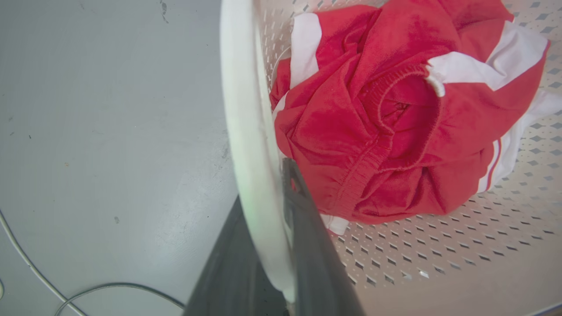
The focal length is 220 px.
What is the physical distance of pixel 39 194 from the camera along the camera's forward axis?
39.3cm

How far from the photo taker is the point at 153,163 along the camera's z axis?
0.358m
